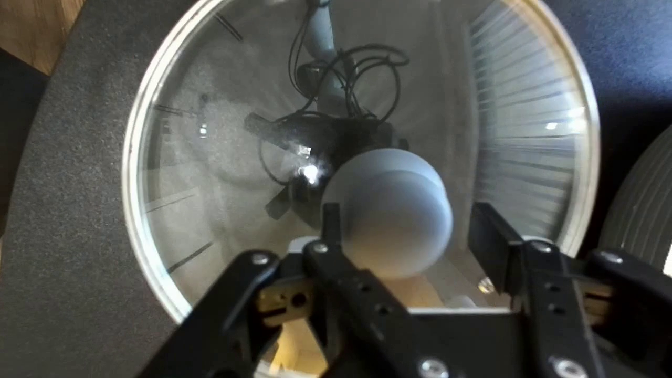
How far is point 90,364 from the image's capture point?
0.242 m

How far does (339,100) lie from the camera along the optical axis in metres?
0.249

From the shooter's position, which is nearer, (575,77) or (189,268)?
(575,77)

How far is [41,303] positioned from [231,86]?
0.568 ft

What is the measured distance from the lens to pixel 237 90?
23.6 cm

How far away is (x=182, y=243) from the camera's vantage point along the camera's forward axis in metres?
0.249

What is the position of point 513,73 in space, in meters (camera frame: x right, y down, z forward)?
(0.104, -0.069, 0.229)

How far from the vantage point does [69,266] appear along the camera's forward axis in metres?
0.230

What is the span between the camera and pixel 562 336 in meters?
0.078

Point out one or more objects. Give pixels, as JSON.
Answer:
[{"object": "round glass lid", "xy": [221, 158]}]

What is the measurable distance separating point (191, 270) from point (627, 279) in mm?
229

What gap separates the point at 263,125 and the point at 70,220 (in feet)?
0.413

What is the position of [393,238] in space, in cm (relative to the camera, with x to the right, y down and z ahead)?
(2.2, 1.9, 15.4)

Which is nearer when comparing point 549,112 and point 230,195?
point 549,112

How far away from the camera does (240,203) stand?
0.256 m

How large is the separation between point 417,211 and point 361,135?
0.111 m

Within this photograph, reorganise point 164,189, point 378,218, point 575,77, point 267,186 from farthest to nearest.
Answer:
1. point 267,186
2. point 164,189
3. point 575,77
4. point 378,218

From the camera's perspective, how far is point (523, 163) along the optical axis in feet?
0.809
